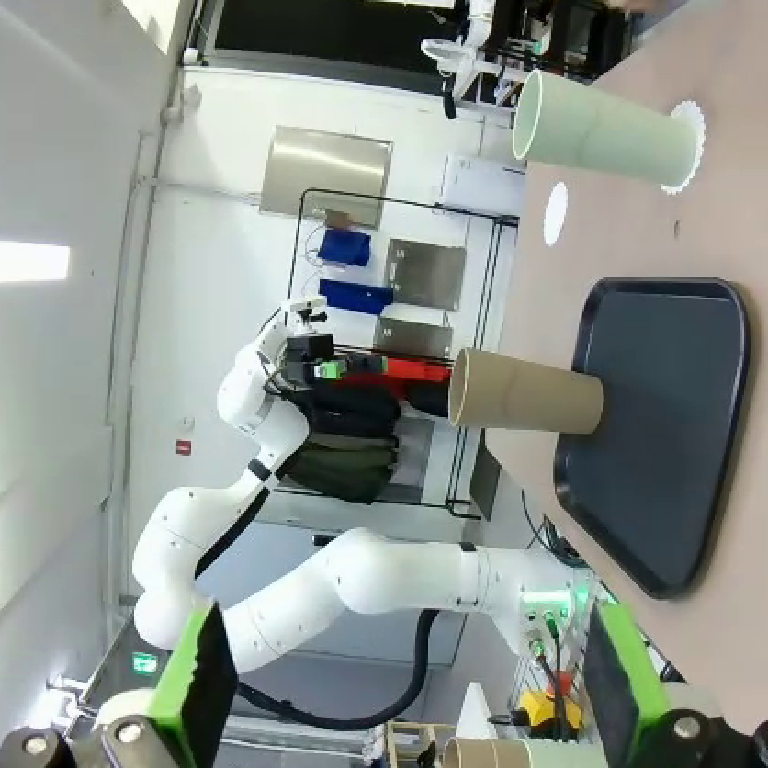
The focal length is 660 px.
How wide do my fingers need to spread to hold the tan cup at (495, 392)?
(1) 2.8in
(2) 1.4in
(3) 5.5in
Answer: (1)
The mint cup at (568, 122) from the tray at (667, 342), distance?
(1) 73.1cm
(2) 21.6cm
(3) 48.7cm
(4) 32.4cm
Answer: (2)
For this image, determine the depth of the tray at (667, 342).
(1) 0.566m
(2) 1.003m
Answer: (1)
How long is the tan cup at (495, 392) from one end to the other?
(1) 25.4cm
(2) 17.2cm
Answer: (2)
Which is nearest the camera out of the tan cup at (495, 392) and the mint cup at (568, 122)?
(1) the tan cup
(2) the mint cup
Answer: (2)
